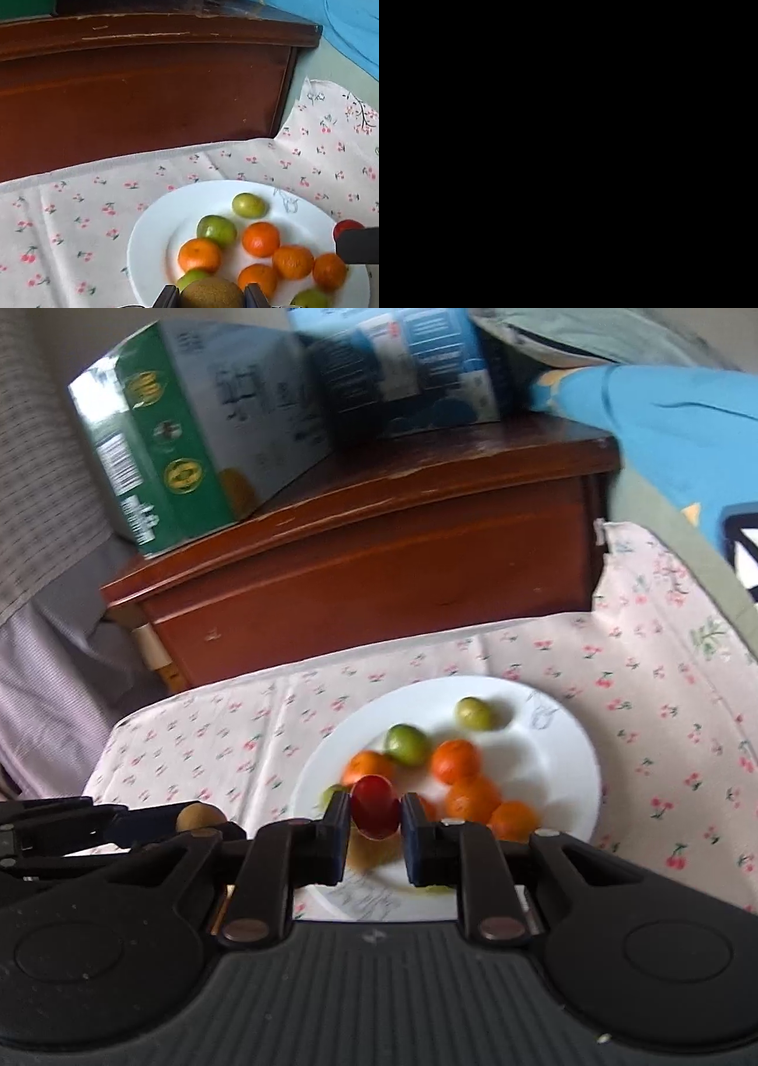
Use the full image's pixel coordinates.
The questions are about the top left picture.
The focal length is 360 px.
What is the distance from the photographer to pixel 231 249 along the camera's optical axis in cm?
29.6

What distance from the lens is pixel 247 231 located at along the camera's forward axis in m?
0.292

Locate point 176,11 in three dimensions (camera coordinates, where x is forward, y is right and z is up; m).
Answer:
(0.318, -0.013, 0.134)

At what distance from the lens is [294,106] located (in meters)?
0.451

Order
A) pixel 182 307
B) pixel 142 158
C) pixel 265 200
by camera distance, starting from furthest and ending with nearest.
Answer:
pixel 142 158 → pixel 265 200 → pixel 182 307

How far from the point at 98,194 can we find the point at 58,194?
0.129ft

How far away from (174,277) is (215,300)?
0.462 ft

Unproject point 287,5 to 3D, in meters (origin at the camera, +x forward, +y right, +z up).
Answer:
(0.454, 0.131, 0.209)

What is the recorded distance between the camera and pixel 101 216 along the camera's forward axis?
31.8 cm

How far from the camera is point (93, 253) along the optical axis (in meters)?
0.281

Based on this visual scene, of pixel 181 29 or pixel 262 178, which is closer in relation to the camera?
pixel 181 29

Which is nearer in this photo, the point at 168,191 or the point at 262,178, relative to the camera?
the point at 168,191

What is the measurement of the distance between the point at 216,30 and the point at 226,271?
0.745 ft

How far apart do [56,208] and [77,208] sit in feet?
0.068

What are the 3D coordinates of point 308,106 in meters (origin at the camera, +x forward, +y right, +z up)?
(0.436, 0.149, 0.063)

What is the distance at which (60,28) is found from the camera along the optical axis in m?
0.265

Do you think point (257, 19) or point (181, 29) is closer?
point (181, 29)

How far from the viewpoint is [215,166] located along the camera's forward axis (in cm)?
40.7

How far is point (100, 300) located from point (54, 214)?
0.105 metres

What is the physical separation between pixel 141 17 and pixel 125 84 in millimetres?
72

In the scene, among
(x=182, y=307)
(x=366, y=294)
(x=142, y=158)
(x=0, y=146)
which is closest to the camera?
(x=182, y=307)

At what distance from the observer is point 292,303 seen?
9.33 inches

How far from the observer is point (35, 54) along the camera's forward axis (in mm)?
268
